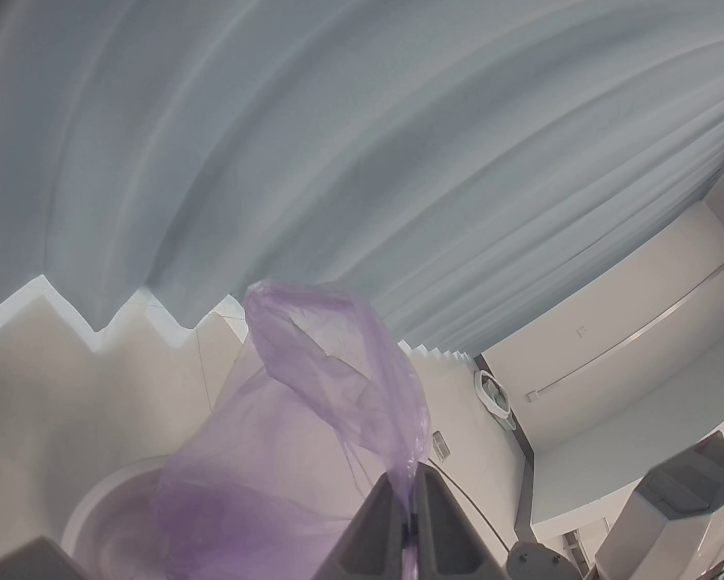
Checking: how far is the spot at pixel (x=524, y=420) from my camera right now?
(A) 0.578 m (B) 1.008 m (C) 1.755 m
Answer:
C
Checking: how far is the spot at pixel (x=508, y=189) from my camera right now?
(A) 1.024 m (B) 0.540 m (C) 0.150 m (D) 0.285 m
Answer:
B
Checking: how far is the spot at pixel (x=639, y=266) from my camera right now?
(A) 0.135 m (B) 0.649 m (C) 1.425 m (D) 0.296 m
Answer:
C
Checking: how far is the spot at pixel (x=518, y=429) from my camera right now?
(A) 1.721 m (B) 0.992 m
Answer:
A
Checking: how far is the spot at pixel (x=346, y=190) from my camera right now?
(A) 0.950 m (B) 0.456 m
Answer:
B
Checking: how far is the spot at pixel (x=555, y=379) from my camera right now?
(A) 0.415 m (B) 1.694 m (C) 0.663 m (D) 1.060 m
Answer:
B
